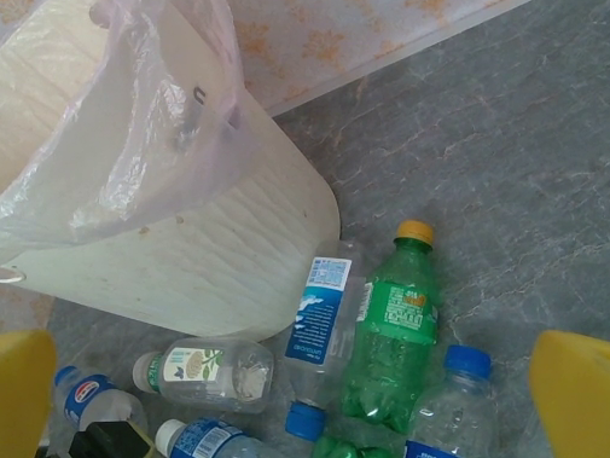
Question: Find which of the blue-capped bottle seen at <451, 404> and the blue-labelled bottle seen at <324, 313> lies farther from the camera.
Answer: The blue-labelled bottle, by depth.

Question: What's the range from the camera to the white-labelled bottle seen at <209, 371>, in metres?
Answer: About 0.412m.

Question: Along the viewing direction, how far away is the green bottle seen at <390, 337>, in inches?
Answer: 13.6in from the camera.

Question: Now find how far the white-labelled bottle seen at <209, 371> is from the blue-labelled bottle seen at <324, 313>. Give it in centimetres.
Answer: Best guess: 11.7cm.

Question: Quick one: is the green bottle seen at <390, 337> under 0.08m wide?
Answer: Yes.

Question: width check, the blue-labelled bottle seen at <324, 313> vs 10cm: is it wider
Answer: No.

